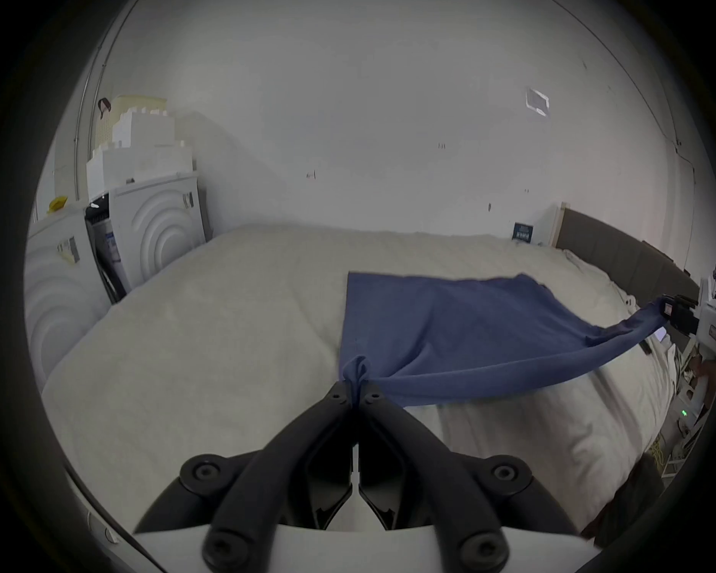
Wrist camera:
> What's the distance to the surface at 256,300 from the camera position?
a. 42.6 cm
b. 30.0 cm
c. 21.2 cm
a
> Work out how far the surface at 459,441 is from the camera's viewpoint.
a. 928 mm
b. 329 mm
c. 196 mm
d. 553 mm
c
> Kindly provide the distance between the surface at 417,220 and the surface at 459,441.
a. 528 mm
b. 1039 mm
b
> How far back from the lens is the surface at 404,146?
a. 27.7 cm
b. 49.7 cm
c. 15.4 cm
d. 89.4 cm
d
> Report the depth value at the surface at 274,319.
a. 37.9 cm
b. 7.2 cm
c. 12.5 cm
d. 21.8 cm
a
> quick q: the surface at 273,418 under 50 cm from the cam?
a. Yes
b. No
a
